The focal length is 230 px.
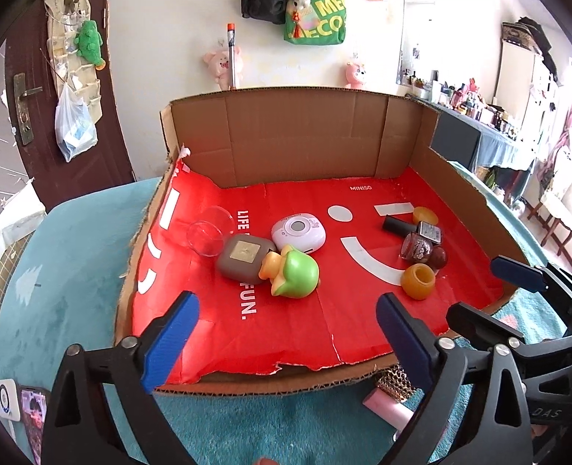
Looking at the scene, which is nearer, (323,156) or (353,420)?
(353,420)

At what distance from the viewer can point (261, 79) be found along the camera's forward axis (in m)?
1.040

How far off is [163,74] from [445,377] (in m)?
1.409

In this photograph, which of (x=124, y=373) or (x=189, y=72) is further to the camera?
(x=189, y=72)

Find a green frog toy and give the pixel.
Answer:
(298,278)

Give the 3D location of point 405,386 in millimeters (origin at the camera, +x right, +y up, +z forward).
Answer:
(85, -110, 119)

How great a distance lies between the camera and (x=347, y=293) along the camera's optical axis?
0.197 m

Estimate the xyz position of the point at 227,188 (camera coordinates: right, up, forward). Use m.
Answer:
(-0.084, 0.063, 0.313)

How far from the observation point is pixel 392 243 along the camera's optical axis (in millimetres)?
244

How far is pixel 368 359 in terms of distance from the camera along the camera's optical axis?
0.142 meters

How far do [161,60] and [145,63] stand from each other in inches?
3.79

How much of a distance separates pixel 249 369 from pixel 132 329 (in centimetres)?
8.2

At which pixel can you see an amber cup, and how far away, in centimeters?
[418, 281], 18.4 centimeters

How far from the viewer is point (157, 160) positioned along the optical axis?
1234mm

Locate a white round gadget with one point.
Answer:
[298, 235]

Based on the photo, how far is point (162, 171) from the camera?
1296mm

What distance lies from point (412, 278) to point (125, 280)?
0.239 metres

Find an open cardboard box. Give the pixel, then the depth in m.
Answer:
[288,150], 0.291 m

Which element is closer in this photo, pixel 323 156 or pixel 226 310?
pixel 226 310

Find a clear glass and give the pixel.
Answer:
(209, 233)

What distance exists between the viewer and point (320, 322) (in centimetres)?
17.7

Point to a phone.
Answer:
(31, 413)

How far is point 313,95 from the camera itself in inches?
9.51
